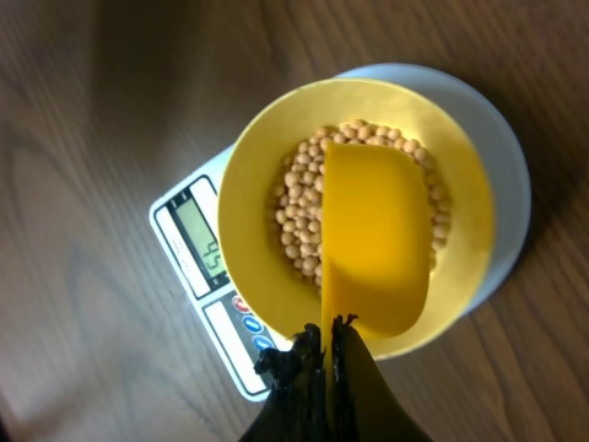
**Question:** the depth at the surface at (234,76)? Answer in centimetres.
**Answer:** About 26.4 cm.

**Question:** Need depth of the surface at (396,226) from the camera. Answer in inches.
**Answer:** About 4.4 in.

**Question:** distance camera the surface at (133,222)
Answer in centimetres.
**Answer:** About 30.1 cm.

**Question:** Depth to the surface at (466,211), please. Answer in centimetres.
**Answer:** About 16.8 cm.

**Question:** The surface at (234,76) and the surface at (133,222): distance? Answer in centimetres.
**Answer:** About 13.1 cm.

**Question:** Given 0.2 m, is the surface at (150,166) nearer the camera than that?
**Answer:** Nope.

